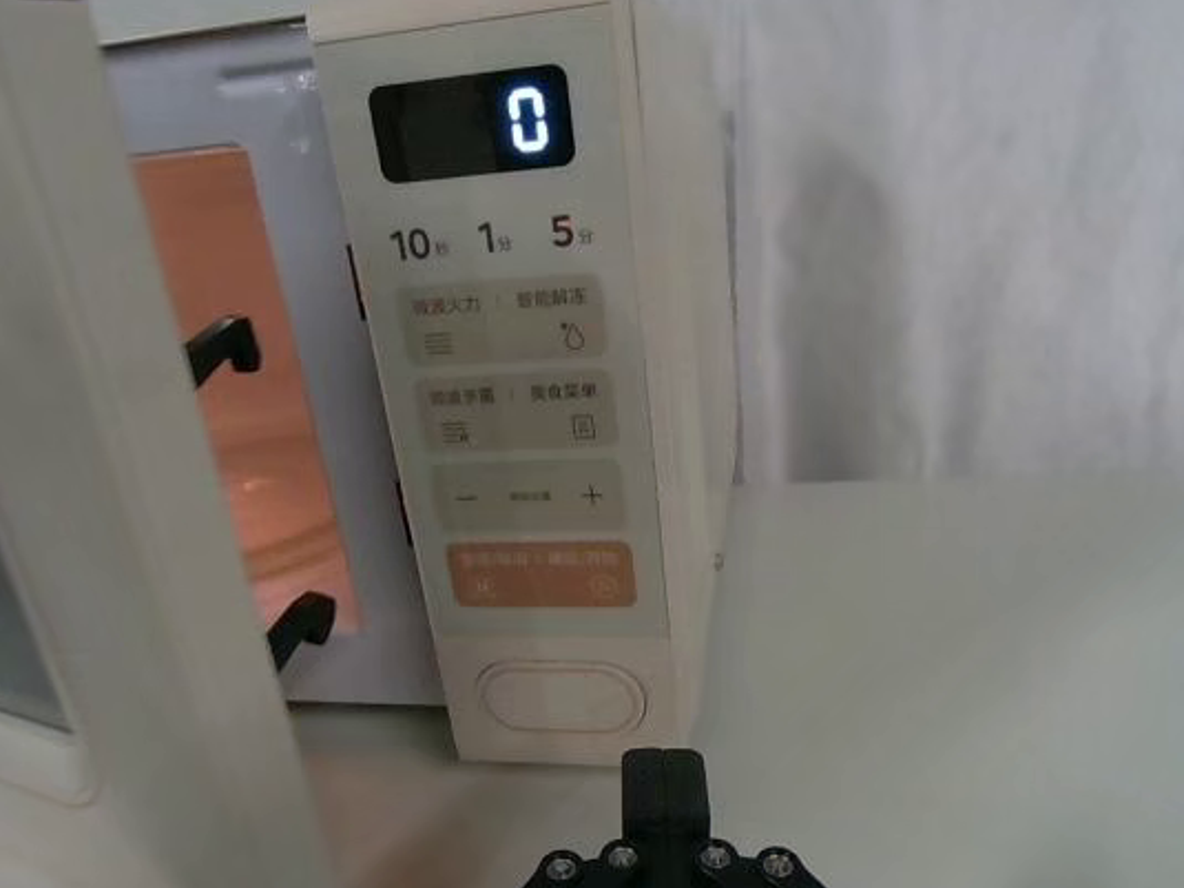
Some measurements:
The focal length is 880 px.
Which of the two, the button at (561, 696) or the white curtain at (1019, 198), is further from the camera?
The more distant is the white curtain.
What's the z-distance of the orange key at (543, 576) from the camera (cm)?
Somewhere near 27.0 cm.
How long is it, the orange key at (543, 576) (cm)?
close to 5.8 cm
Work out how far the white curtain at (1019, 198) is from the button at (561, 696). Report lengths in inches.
16.8 in or so.
